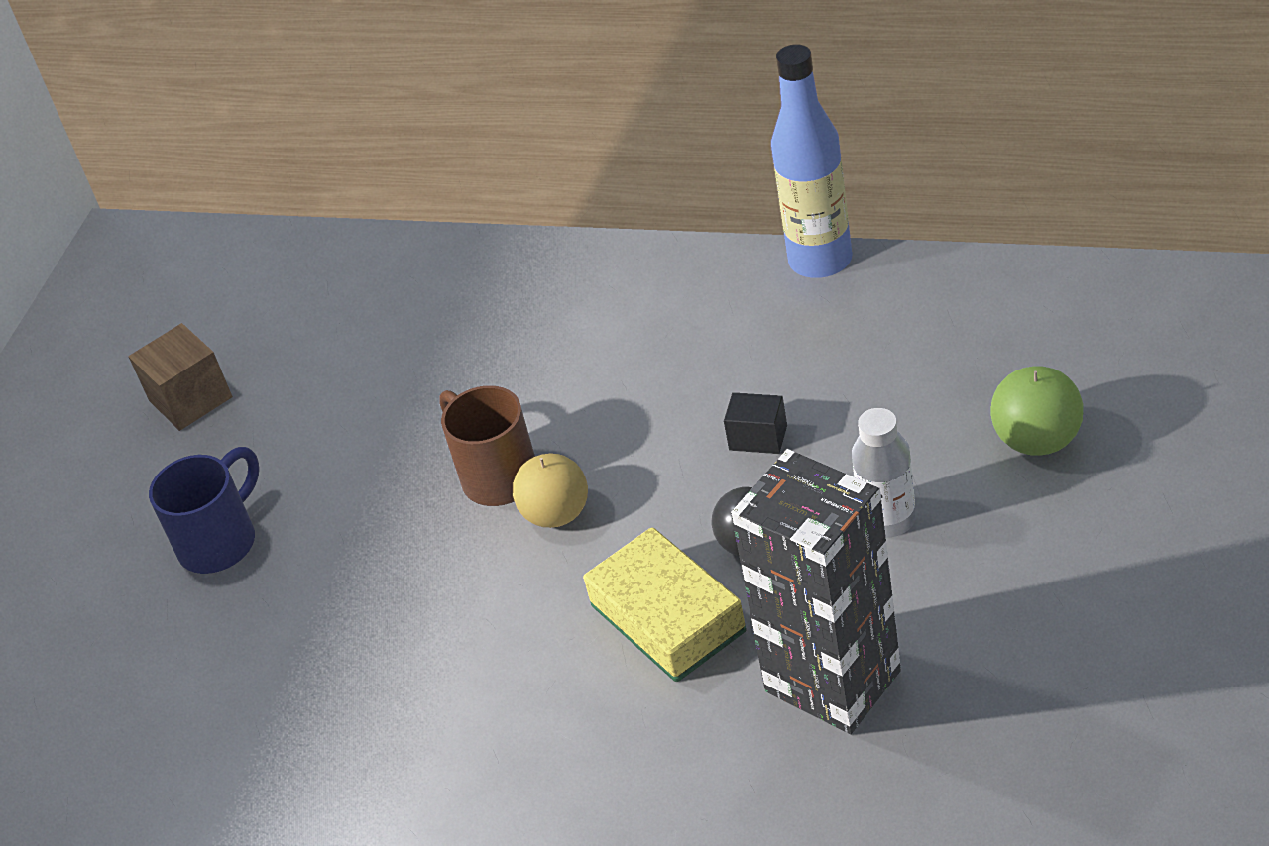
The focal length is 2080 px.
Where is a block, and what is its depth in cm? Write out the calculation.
Location: (180, 376)
Opposite edges: (157, 337), (204, 414)
Span in pixels = √((204 - 157)² + (414 - 337)²) = 90 px
True span ≈ 8.3 cm
Distance from the camera = focal length × true span / span in pixels = 2080 × 8.3 / 90 = 191.8 cm
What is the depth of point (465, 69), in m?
3.801
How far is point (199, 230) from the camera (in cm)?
212.9
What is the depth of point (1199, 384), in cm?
175.5
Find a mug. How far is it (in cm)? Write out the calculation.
Location: (220, 514)
Opposite edges: (199, 454), (219, 571)
Span in pixels = √((219 - 199)² + (571 - 454)²) = 119 px
True span ≈ 10.1 cm
Distance from the camera = focal length × true span / span in pixels = 2080 × 10.1 / 119 = 176.5 cm
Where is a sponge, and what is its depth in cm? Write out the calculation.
Location: (665, 603)
Opposite edges: (612, 555), (718, 651)
Span in pixels = √((718 - 612)² + (651 - 555)²) = 143 px
True span ≈ 11.8 cm
Distance from the camera = focal length × true span / span in pixels = 2080 × 11.8 / 143 = 171.6 cm
